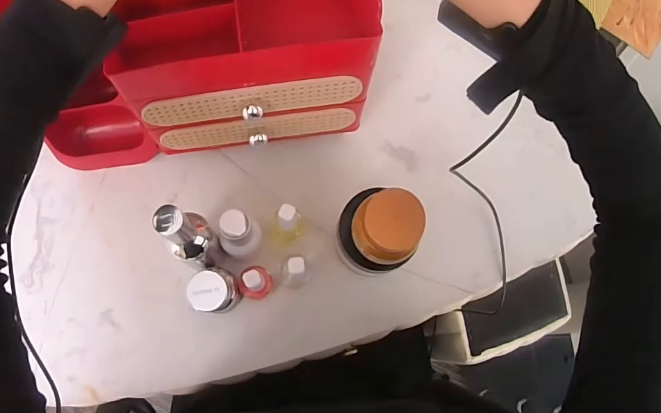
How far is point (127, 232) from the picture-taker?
431 millimetres

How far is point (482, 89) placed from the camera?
245mm

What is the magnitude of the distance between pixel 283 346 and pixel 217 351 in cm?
6.8

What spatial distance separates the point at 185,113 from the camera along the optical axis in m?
0.352

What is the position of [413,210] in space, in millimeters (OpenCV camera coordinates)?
(69, 4, 351)

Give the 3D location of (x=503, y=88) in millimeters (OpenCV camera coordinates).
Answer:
(107, -67, 236)

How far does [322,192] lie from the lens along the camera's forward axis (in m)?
0.452

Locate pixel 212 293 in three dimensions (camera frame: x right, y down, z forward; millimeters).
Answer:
(-98, 75, 347)

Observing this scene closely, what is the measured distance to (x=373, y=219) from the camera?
1.105ft

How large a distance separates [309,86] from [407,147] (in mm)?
169

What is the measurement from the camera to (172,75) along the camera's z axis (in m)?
0.316

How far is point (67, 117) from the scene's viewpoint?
0.420 metres

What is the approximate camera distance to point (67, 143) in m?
0.424

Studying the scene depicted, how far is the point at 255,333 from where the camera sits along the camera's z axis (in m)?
0.419

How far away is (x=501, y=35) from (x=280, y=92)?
7.95 inches
